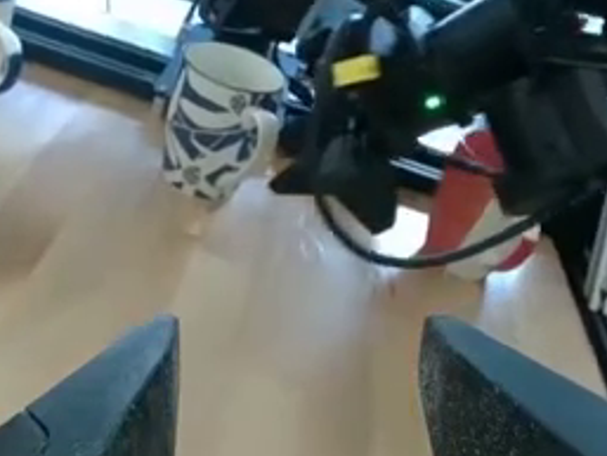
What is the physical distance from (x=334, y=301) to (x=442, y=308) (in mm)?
96

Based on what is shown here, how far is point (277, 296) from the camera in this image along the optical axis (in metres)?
0.558

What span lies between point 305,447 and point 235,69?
284 mm

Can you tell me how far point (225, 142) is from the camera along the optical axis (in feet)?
1.907

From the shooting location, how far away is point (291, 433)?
0.456m

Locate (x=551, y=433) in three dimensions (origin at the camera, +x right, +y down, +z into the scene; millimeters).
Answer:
(23, 19, 74)

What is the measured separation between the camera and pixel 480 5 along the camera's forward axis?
45.9cm

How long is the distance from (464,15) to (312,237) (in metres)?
0.237

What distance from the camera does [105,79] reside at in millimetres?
724

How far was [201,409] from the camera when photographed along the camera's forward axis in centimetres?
44.5

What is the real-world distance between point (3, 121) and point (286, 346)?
1.017ft

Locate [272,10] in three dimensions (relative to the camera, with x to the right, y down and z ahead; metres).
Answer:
(-0.029, -0.192, 0.672)

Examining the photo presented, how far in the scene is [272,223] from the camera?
63.3cm

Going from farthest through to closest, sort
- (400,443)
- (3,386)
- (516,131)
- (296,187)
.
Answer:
(296,187)
(400,443)
(516,131)
(3,386)

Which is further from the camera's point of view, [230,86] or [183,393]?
[230,86]

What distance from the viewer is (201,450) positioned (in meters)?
0.421

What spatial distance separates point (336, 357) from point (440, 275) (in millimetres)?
168

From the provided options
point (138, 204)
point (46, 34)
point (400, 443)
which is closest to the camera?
point (400, 443)

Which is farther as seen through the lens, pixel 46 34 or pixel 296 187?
pixel 46 34

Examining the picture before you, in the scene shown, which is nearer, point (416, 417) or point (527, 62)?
point (527, 62)

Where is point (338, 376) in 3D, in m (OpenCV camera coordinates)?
(0.022, 0.097, 0.510)

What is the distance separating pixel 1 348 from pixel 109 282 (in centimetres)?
9.7

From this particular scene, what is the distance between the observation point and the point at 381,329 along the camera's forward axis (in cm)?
56.8
